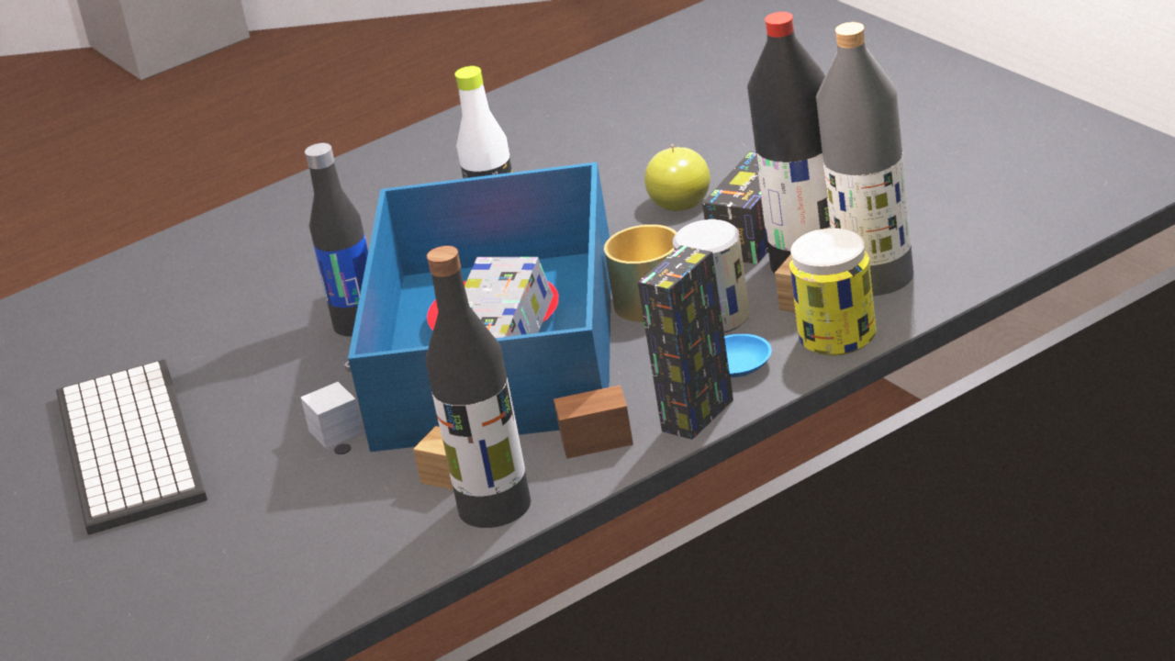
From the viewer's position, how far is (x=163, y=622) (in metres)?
2.45

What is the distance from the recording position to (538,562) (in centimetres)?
351.2

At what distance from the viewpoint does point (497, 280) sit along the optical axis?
2.75 m

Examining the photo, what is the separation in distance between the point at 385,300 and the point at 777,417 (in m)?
0.50

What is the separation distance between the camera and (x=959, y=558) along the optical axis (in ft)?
8.05

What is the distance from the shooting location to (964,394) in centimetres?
236.9

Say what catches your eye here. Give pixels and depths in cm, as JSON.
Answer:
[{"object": "bottle", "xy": [336, 240], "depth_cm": 280.8}, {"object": "keyboard", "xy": [128, 447], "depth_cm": 271.3}]

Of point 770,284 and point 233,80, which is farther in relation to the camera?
point 233,80

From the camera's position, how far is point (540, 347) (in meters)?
2.58

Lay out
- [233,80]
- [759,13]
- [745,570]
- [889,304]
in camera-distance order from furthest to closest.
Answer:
1. [233,80]
2. [759,13]
3. [889,304]
4. [745,570]

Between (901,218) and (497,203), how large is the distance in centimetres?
49.1

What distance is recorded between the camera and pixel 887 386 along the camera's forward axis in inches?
148.23

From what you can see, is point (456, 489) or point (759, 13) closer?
point (456, 489)

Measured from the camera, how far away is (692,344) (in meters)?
2.55

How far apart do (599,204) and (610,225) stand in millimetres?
151

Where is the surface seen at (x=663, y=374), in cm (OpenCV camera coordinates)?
(7.9, 4.5, 255.9)

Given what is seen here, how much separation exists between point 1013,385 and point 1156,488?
0.29 metres

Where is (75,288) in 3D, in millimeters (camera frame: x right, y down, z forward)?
(-640, -52, 3079)
